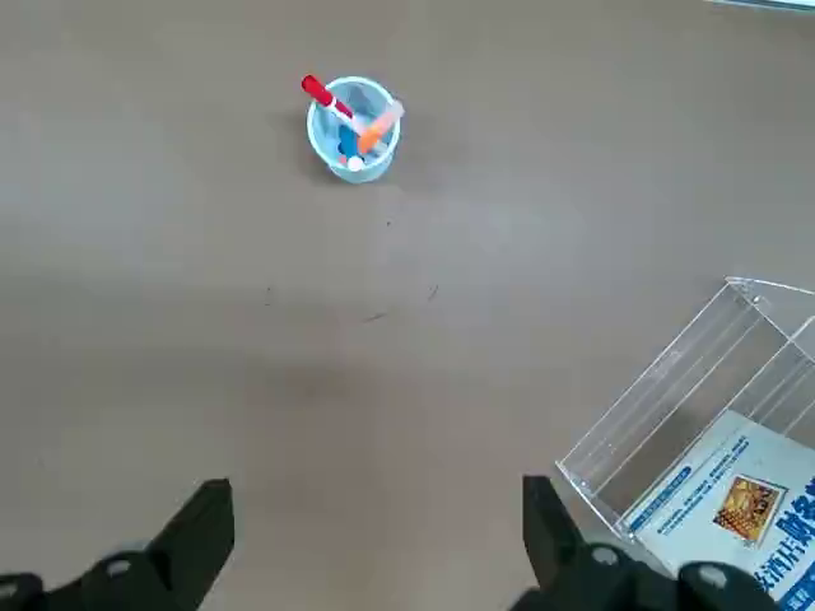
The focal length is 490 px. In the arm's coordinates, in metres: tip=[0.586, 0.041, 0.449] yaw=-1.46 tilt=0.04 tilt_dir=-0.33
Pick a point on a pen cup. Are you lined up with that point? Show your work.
Pen cup: pixel (353, 127)
Going straight down, the gripper lands at: (397, 323)
Offset right in the picture ≈ -0.042 m
Offset up in the picture ≈ 0.211 m
Picture right, in the arm's axes = (cos(yaw), sin(yaw)) = (cos(-1.46), sin(-1.46)) = (0.111, -0.994)
Picture up, in the arm's axes = (-sin(yaw), cos(yaw)) = (0.994, 0.111)
Move = offset right * picture right + offset up * picture up = -0.042 * (0.111, -0.994) + 0.211 * (0.994, 0.111) = (0.205, 0.065) m
Goal = tip + move = (0.586, 0.041) + (0.205, 0.065) = (0.791, 0.106) m
Length of the move = sqrt(0.205^2 + 0.065^2) = 0.215 m
Lined up (within 0.02 m)? 0.215 >= 0.02, so no
